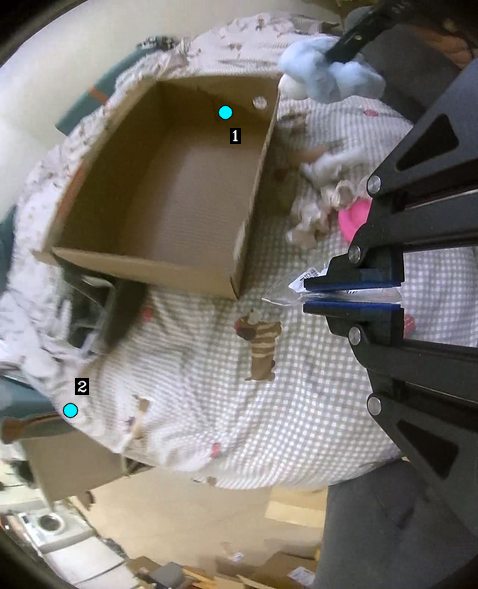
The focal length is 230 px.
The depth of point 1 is 26.8 cm.
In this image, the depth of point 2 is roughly 30.9 cm.
